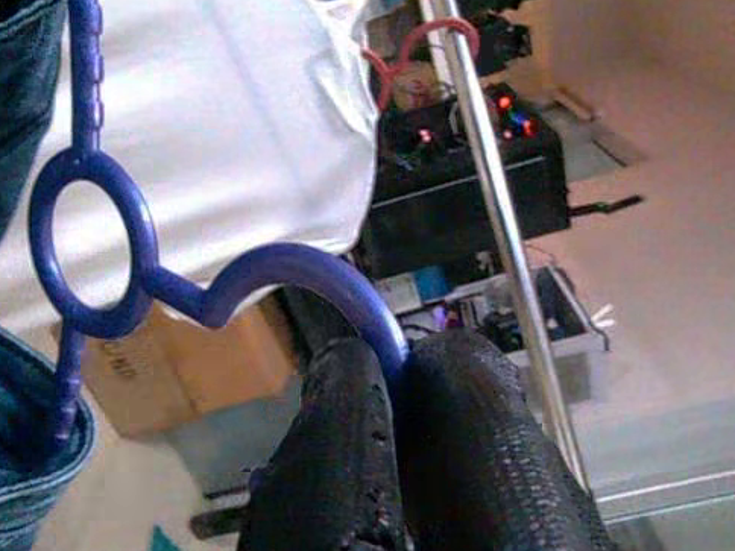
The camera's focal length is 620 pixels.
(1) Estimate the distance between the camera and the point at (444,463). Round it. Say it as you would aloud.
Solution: Three inches
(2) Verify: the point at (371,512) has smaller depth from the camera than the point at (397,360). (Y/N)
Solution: Y
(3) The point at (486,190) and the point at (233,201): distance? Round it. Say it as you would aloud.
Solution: Nine inches
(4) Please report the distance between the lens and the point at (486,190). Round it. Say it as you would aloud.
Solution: Twenty inches
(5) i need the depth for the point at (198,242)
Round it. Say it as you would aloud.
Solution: Twenty-two inches
